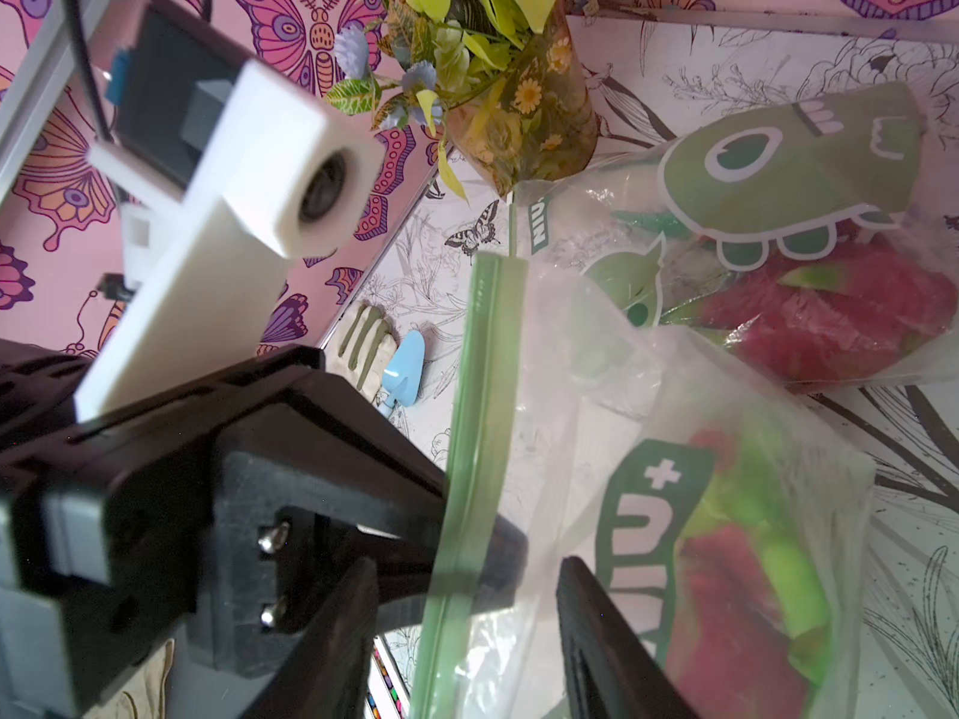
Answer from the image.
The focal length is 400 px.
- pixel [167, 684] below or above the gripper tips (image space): below
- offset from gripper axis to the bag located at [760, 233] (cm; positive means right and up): 18.4, 3.7
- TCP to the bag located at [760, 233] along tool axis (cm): 19.7
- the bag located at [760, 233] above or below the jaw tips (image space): above
